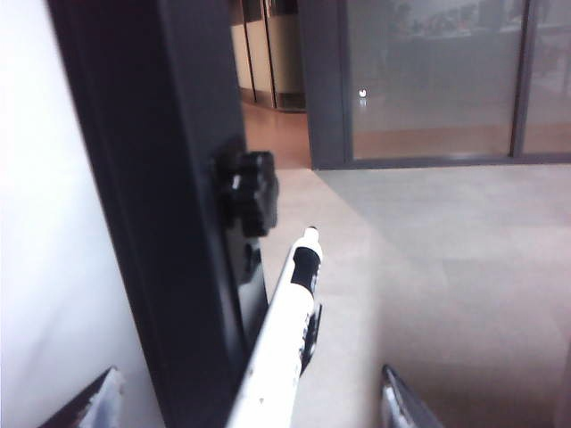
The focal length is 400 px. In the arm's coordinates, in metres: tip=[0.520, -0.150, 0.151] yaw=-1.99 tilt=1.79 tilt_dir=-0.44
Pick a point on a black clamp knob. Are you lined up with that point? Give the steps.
Black clamp knob: pixel (250, 192)
Going straight down, the gripper lands at: (260, 425)
Error right in the image ≈ 0.001 m
Error up in the image ≈ 0.029 m
Image right, in the arm's axes = (cos(yaw), sin(yaw)) = (cos(-1.99), sin(-1.99)) = (-0.407, -0.913)
Image up, in the arm's axes = (-sin(yaw), cos(yaw)) = (0.913, -0.407)
Move = error right × image right + error up × image up = 0.001 × (-0.407, -0.913) + 0.029 × (0.913, -0.407) = (0.026, -0.013) m
Target = tip + move = (0.520, -0.150) + (0.026, -0.013) = (0.546, -0.163) m
Distance to move = √(0.026² + (-0.013)²) = 0.029 m
Lined up (within 0.02 m)? 0.029 ≥ 0.02, so no
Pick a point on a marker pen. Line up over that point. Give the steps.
Marker pen: pixel (285, 335)
Going straight down, the gripper lands at: (260, 425)
Error right in the image ≈ 0.006 m
Error up in the image ≈ 0.032 m
Image right, in the arm's axes = (cos(yaw), sin(yaw)) = (cos(-1.99), sin(-1.99)) = (-0.407, -0.913)
Image up, in the arm's axes = (-sin(yaw), cos(yaw)) = (0.913, -0.407)
Move = error right × image right + error up × image up = 0.006 × (-0.407, -0.913) + 0.032 × (0.913, -0.407) = (0.027, -0.019) m
Target = tip + move = (0.520, -0.150) + (0.027, -0.019) = (0.547, -0.169) m
Distance to move = √(0.027² + (-0.019)²) = 0.033 m
Already lined up (within 0.02 m)? 0.033 ≥ 0.02, so no
